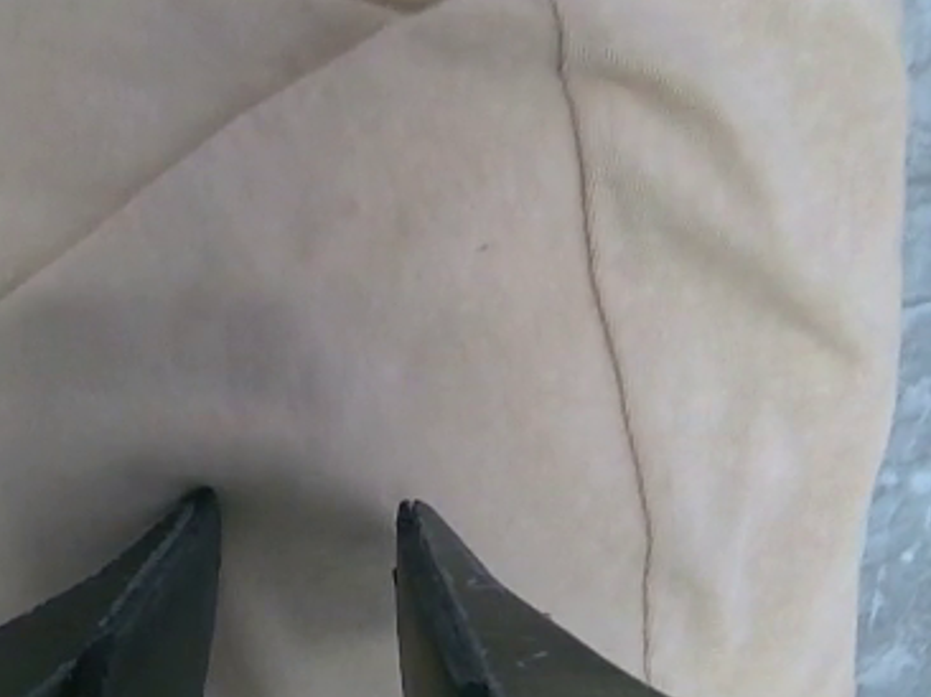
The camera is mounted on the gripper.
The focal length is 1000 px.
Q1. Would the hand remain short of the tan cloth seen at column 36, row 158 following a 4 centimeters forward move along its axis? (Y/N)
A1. N

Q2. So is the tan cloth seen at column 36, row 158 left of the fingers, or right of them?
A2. left

